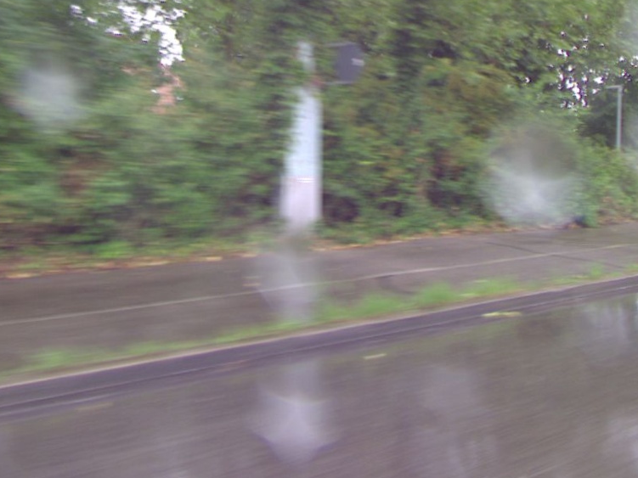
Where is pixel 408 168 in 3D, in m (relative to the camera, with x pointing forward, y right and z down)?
(15.29, 1.59, -1.24)

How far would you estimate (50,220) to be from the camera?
379 inches

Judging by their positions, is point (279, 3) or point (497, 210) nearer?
point (279, 3)

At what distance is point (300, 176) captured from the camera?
12.5 meters

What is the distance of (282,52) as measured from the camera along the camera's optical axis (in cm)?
1216

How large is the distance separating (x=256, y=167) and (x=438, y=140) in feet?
13.8

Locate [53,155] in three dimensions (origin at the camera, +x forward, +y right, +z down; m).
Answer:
(11.05, -3.55, -1.06)

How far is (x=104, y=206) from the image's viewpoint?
10067 millimetres

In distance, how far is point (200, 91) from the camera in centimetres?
1184

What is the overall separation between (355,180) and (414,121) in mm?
2347

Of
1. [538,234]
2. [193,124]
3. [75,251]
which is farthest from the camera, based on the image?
[538,234]

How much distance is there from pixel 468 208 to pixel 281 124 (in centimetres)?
446

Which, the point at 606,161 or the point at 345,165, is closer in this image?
the point at 345,165

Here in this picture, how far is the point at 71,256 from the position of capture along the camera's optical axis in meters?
9.71

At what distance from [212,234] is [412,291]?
11.4 feet

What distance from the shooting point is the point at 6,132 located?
33.0 feet

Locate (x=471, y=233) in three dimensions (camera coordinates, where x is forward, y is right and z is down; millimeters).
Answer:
(14409, 2544, -95)

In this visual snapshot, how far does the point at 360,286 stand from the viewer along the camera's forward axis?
9172 mm

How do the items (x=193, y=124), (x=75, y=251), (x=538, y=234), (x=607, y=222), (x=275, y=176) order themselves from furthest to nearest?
(x=607, y=222) > (x=538, y=234) > (x=275, y=176) > (x=193, y=124) > (x=75, y=251)

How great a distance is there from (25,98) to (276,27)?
408 centimetres

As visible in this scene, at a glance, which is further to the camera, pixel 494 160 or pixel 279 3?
pixel 494 160

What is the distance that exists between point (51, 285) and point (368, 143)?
7383 millimetres

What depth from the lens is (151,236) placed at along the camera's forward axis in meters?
10.7
